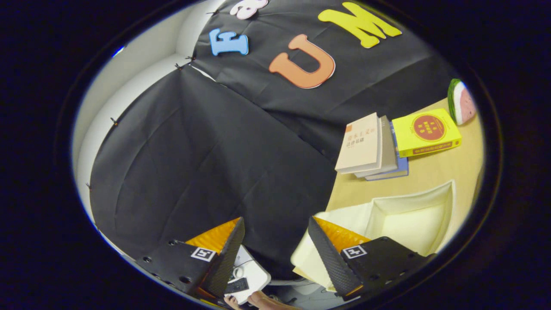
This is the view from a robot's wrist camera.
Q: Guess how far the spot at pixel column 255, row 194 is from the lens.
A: 89.8 cm
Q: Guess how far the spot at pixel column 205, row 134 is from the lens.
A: 86.2 cm
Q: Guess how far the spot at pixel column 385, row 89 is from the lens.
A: 44.4 cm
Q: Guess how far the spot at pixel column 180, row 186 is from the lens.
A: 71.5 cm
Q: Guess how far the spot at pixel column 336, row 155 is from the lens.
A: 96.6 cm
